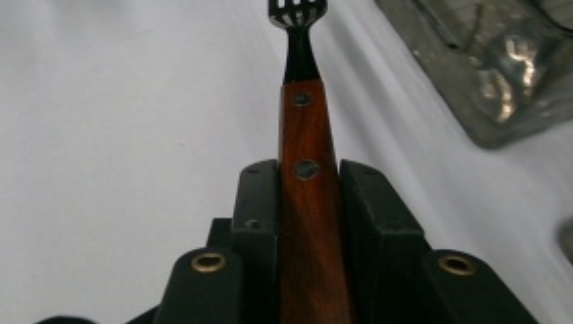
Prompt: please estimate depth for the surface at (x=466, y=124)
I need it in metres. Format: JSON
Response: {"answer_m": 0.202}

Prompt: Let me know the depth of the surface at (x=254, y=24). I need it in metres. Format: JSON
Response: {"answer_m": 0.241}

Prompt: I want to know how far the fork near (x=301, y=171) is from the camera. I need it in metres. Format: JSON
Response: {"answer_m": 0.104}

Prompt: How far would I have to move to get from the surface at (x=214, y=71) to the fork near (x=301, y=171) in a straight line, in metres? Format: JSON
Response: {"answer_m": 0.140}

